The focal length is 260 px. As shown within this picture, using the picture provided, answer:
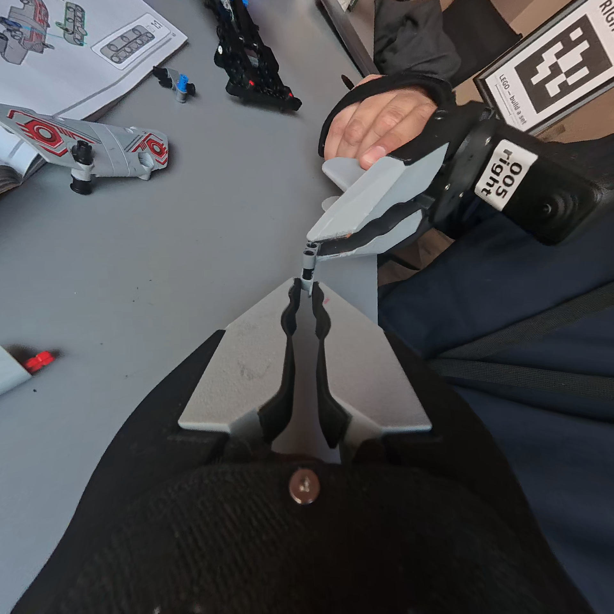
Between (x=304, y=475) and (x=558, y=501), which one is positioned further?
(x=558, y=501)

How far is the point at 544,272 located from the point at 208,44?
0.359 m

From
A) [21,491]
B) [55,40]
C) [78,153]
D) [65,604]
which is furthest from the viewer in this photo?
[55,40]

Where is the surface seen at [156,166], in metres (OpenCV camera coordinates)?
(-0.087, -0.081, 0.149)

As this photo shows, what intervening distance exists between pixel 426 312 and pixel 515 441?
134mm

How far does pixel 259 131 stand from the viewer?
231mm

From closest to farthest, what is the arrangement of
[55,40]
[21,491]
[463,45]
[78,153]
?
[21,491] < [78,153] < [55,40] < [463,45]

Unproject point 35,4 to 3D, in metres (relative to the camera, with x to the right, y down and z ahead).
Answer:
(-0.154, -0.171, 0.146)

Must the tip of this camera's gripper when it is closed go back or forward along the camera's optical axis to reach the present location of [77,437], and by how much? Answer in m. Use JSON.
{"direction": "back", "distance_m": 0.055}

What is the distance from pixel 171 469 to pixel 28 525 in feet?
0.248

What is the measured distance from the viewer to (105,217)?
130 millimetres

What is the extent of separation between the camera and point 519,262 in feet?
0.774

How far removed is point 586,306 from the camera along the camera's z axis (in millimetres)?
196

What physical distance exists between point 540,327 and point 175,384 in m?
0.264

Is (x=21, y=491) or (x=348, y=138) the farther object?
(x=348, y=138)

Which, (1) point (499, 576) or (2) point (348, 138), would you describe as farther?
(2) point (348, 138)

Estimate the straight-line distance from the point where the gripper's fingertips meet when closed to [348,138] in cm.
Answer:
11.8

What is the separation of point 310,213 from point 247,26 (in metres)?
0.173

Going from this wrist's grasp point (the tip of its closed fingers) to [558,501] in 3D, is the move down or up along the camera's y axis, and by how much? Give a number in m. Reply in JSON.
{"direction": "down", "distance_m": 0.139}

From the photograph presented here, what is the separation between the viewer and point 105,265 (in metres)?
0.123

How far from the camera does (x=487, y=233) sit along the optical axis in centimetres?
27.1

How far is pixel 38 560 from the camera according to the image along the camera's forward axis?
0.270 ft

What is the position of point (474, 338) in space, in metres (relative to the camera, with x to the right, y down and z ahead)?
(0.157, 0.030, 0.241)

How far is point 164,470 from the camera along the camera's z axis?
56mm

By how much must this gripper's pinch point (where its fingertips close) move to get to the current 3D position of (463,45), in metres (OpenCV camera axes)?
(0.564, -0.929, 0.777)

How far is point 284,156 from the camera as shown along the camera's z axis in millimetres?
241

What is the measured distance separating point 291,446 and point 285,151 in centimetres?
24.7
